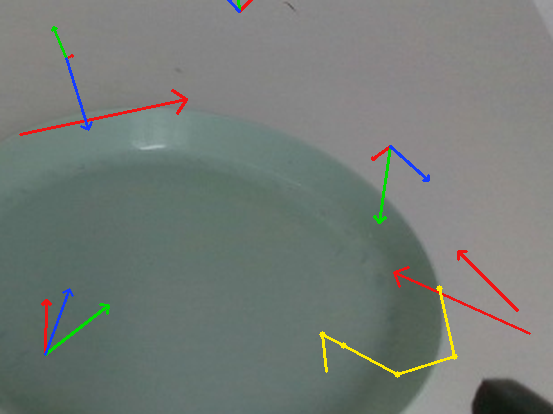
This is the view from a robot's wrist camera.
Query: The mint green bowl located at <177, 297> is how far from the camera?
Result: around 308 millimetres
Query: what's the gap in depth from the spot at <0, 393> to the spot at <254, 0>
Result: around 253 millimetres
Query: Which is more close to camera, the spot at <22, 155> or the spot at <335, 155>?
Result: the spot at <22, 155>
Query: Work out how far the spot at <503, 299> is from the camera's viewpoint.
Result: around 351 millimetres
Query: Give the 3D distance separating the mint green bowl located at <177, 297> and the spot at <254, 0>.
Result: around 260 millimetres
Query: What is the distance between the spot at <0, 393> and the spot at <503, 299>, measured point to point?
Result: around 206 millimetres
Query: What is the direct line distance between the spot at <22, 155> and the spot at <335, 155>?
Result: around 152 millimetres
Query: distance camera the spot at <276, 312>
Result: around 314 millimetres
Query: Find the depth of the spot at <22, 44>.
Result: around 417 millimetres
